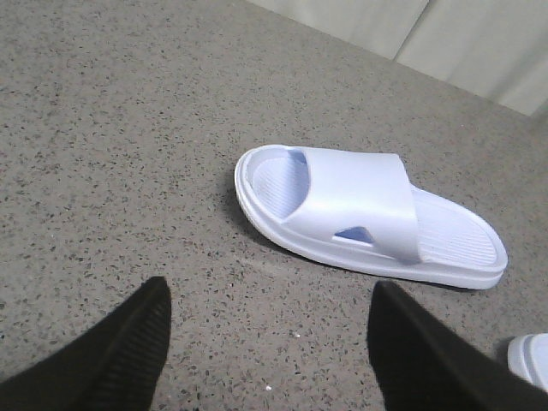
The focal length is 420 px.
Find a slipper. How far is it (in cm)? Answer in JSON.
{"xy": [343, 209], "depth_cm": 28.2}
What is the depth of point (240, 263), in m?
0.277
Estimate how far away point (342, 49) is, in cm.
55.6
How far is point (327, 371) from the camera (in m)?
0.253
